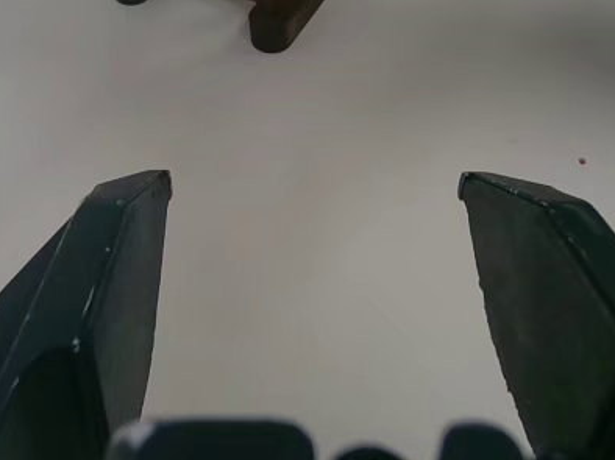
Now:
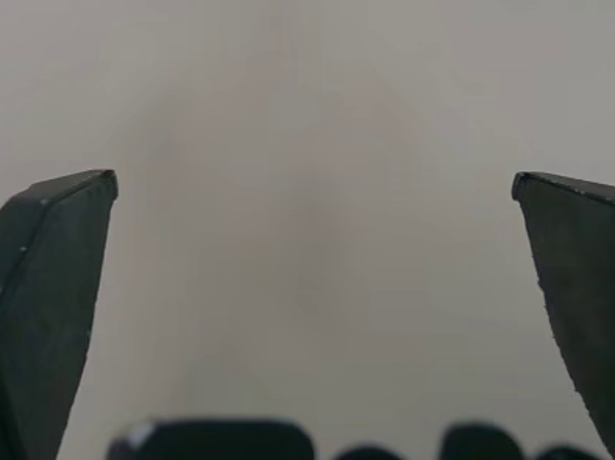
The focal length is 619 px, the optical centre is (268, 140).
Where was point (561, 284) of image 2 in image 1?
on the gripper
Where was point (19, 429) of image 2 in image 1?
on the gripper
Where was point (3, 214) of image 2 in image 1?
on the gripper
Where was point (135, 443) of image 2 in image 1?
on the gripper
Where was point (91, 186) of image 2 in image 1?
on the gripper
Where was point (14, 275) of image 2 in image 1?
on the gripper
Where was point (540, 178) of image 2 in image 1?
on the gripper
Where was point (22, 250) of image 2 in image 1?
on the gripper
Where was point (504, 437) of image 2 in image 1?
on the gripper
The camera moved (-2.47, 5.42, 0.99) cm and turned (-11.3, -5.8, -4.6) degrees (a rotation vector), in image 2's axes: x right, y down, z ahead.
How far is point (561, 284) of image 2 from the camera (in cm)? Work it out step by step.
Match in image 1: it moves with the camera, so can't triangulate
Depth ≈ 8.8 cm
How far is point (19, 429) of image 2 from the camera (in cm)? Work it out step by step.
Match in image 1: it moves with the camera, so can't triangulate
Depth ≈ 6.3 cm
